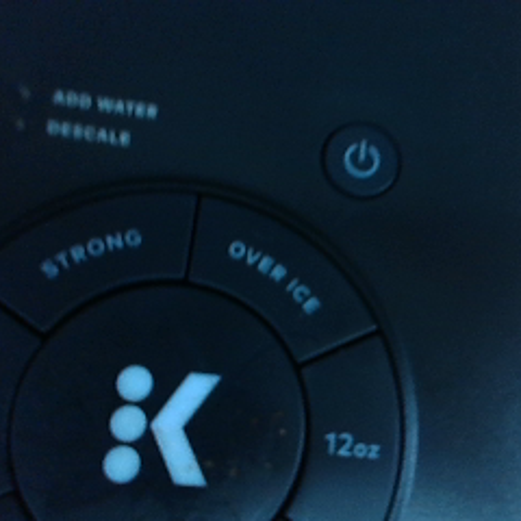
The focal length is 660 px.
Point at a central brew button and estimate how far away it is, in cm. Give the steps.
Pixel: (163, 424)
Opposite edges: (16, 402), (302, 402)
Size in the image = 302 - 16 = 286 px
True size ≈ 3.8 cm
Distance = focal length * true size / size in the image = 660 * 3.8 / 286 = 8.8 cm
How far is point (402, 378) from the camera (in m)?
0.10
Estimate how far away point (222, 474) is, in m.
0.09
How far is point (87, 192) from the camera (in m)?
0.10
